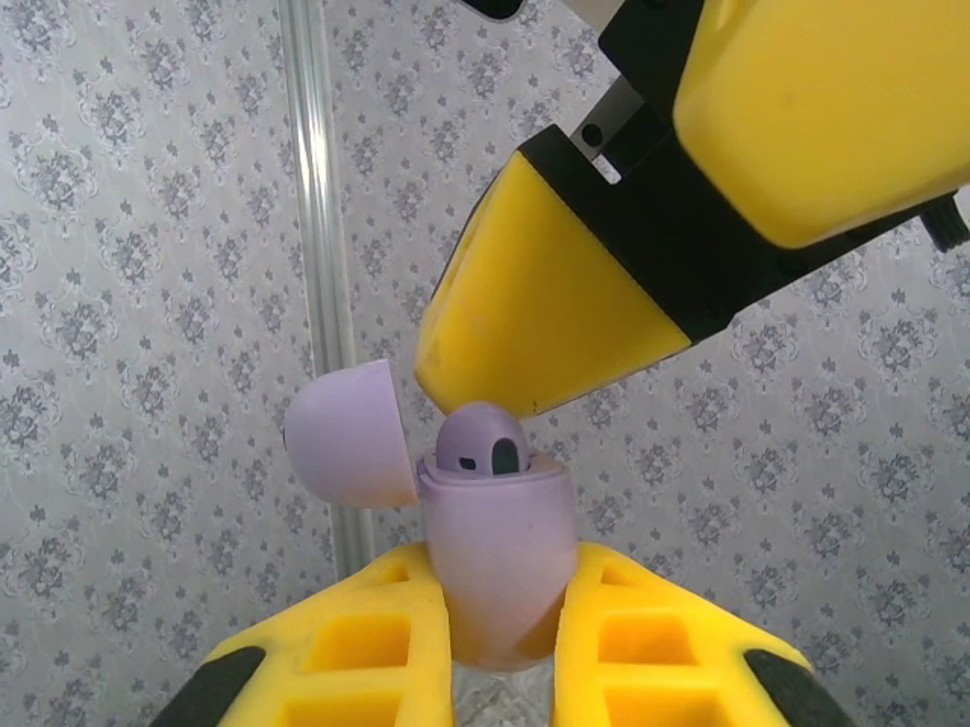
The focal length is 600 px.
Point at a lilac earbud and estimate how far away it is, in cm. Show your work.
Pixel: (479, 439)
Endpoints: (437, 439), (525, 439)
Apparent size = 525 - 437 = 88 px
Real size ~ 1.2 cm
Depth = focal length * real size / apparent size = 600 * 1.2 / 88 = 8.2 cm
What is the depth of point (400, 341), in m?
0.782
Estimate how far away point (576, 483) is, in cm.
71.0
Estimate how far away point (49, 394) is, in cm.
50.0
